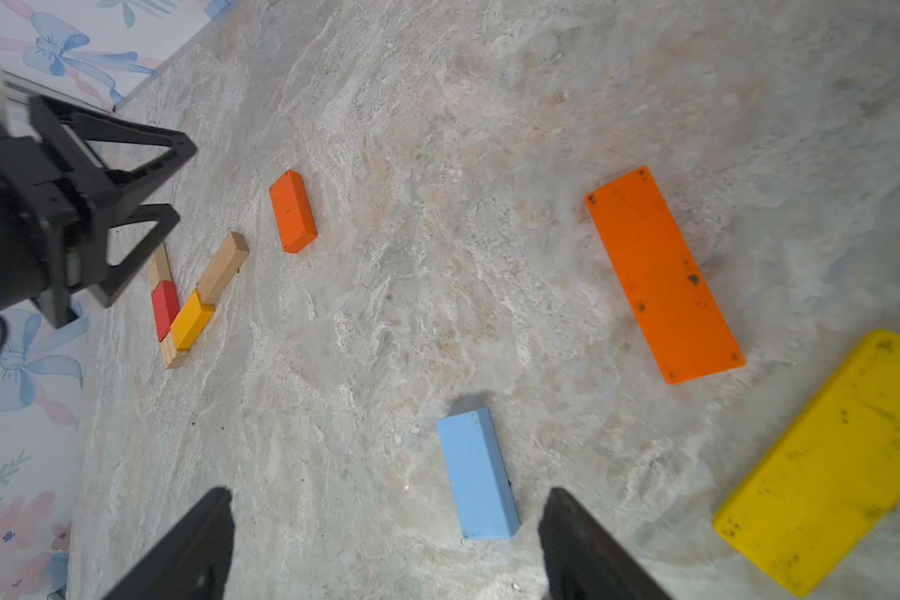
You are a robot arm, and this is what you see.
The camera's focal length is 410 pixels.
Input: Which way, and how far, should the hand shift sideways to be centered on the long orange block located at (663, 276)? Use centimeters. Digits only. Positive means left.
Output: -12.1
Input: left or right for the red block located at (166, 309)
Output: left
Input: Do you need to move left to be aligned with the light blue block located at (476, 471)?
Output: no
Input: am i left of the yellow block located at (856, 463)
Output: yes
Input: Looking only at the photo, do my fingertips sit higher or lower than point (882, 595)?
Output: higher
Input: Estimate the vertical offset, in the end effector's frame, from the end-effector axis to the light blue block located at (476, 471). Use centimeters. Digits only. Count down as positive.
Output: 10.0
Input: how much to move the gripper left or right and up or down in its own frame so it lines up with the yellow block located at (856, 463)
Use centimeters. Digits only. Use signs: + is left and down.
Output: -16.2, 2.9
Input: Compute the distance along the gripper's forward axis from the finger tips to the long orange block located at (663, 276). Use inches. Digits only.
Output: 4.0
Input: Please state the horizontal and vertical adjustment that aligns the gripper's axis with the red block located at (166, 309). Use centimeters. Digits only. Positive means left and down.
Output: 25.2, 14.3
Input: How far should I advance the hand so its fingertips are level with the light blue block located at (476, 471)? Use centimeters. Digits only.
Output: 9.3
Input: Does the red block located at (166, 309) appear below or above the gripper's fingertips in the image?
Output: above
